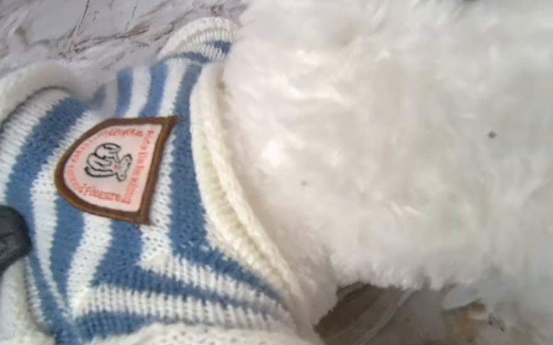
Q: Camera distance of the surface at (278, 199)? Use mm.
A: 113 mm
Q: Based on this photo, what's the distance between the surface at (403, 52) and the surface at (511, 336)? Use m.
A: 0.10 m
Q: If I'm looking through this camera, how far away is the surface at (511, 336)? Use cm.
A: 14 cm
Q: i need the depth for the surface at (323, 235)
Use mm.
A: 114 mm
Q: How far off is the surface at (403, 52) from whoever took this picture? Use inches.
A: 4 in
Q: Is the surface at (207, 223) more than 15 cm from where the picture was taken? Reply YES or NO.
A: NO
